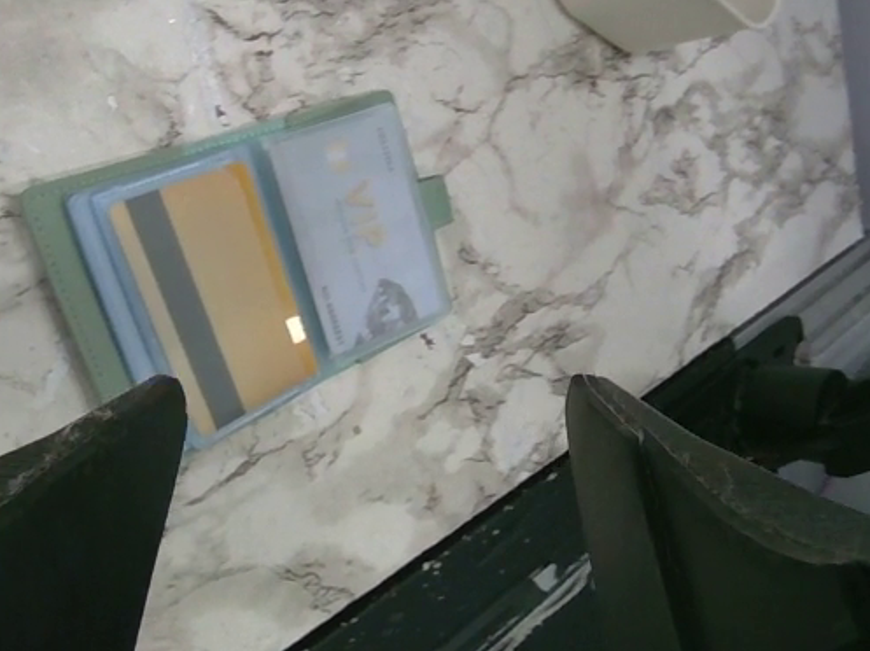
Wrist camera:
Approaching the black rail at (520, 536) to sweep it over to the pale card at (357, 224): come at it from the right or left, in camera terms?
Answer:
Right.
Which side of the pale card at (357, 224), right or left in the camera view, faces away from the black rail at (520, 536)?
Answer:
Left.
